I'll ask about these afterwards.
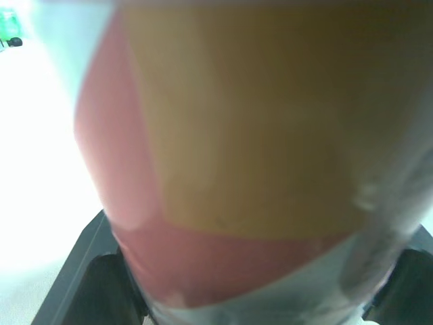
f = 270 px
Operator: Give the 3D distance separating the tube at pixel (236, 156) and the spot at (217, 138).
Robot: 0.5 centimeters.
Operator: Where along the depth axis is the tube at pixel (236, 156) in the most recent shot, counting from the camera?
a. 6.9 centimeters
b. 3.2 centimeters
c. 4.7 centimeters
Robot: c.
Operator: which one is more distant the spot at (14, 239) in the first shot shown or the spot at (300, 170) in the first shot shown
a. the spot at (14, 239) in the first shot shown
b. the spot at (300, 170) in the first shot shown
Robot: a.
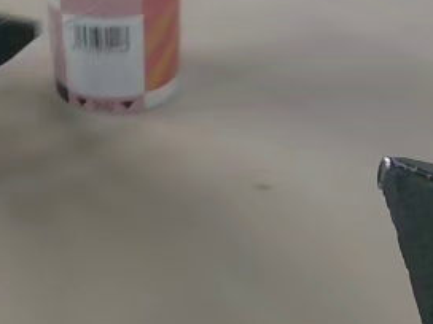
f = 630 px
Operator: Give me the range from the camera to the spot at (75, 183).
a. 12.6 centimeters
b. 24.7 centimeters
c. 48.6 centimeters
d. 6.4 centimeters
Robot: b.
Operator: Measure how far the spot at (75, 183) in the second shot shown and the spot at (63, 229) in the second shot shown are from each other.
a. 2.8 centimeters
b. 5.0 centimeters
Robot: a.
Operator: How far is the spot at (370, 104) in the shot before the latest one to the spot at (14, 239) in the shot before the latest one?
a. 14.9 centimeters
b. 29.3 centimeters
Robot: a.
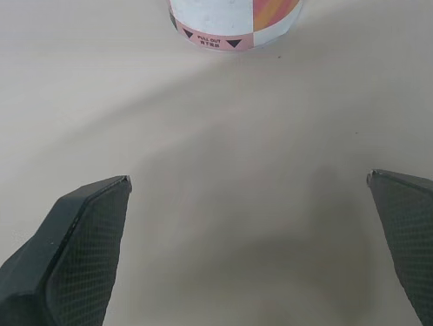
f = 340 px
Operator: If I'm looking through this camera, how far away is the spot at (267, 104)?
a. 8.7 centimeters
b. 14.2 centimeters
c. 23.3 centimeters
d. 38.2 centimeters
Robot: b.
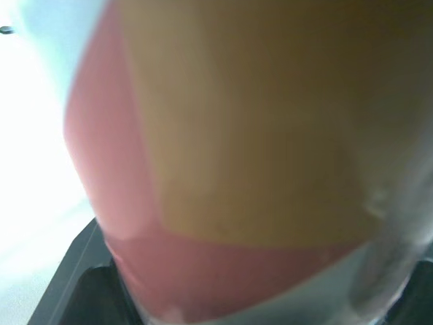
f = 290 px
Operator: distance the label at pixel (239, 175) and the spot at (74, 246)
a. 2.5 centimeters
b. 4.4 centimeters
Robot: b.
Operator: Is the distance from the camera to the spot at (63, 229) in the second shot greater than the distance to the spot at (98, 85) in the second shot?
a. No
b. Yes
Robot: a.
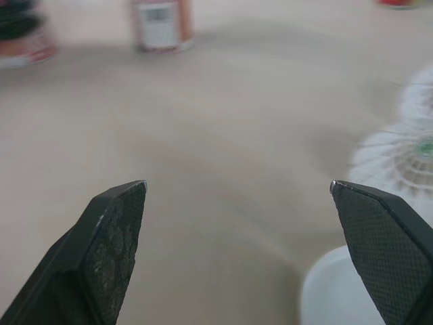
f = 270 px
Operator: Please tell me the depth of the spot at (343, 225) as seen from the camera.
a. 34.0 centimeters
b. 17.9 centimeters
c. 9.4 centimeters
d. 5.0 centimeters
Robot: c.
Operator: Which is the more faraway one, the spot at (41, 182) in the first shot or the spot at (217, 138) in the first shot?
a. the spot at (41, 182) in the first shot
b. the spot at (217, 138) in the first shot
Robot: a.
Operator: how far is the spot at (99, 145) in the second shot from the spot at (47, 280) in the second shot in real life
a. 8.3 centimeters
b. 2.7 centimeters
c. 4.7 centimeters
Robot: a.
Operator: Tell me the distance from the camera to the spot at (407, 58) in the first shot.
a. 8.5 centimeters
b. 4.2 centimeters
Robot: b.
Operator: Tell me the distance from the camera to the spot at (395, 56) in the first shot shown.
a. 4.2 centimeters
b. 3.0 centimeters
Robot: a.
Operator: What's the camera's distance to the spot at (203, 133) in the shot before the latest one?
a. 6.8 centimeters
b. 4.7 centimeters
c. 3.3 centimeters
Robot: b.
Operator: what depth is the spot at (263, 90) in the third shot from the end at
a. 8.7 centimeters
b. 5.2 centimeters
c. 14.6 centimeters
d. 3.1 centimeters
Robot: c.
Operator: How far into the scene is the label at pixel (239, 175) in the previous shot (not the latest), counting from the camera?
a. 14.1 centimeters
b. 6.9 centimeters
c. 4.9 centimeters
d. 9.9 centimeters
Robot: c.
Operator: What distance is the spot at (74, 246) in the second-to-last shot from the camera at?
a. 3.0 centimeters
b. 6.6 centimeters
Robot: b.
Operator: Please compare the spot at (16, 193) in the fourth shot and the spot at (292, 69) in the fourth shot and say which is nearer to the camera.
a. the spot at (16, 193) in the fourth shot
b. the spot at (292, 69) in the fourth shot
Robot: b.
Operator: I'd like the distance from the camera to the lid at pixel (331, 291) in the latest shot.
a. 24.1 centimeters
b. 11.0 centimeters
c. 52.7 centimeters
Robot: b.
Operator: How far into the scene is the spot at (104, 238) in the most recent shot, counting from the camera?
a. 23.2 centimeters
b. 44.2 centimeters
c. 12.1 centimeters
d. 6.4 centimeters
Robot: d.
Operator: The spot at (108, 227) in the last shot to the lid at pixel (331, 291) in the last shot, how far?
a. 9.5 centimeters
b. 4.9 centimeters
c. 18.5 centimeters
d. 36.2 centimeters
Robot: a.
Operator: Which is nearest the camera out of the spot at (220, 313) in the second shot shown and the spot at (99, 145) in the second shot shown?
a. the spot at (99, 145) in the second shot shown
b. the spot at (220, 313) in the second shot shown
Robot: b.
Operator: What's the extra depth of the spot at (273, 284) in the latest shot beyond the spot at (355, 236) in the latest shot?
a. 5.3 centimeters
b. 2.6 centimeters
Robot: b.
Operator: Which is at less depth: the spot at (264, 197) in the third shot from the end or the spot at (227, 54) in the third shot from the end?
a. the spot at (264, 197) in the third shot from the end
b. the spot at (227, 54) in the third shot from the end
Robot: a.
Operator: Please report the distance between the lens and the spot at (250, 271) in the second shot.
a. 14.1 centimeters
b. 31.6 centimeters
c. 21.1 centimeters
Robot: c.
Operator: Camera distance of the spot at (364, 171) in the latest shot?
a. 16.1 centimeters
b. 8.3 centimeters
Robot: a.
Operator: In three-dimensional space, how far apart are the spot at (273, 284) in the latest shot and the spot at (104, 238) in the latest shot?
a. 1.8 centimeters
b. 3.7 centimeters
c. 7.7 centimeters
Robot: c.
